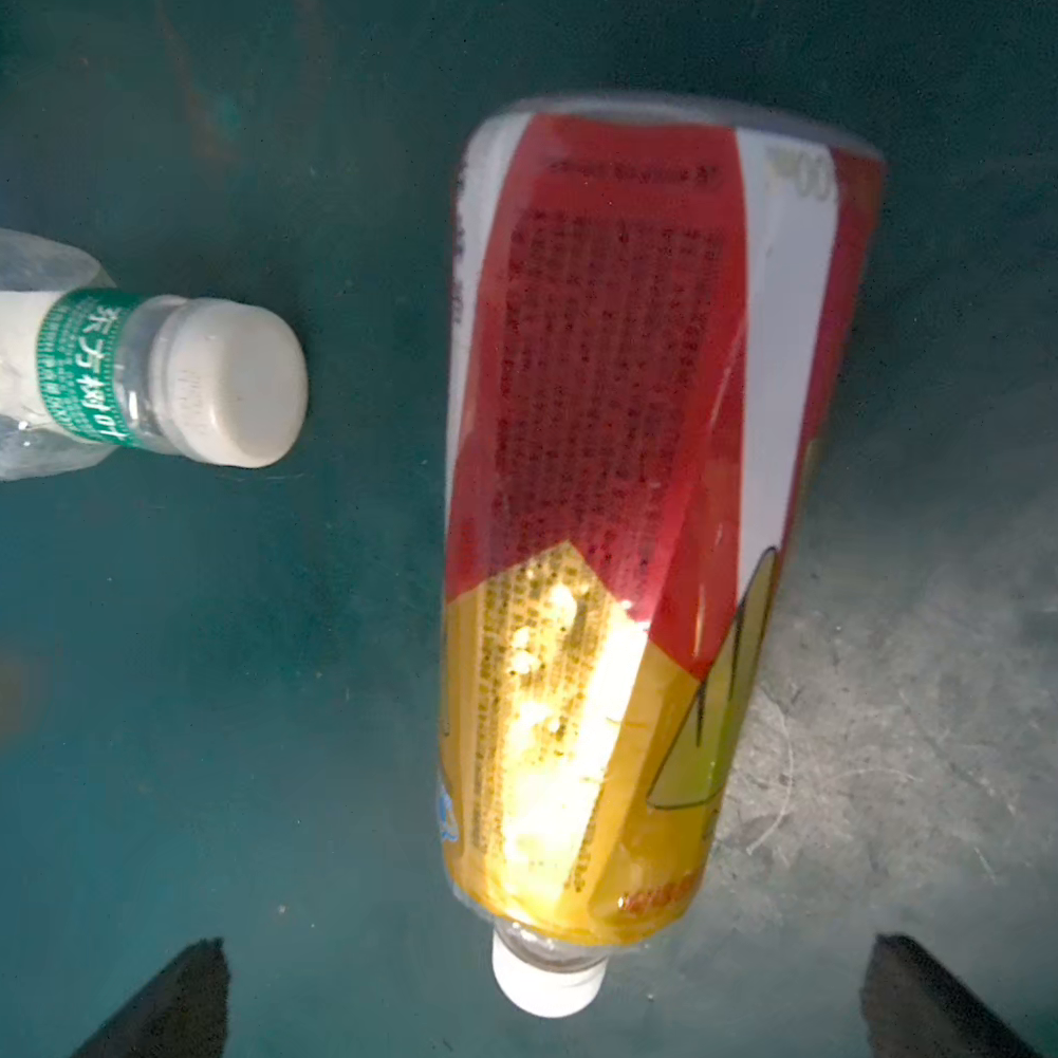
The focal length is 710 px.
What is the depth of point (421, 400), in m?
0.193
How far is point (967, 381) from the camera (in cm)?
14.2
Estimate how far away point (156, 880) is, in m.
0.318
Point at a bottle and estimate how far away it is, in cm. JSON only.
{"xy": [666, 228], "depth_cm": 9.4}
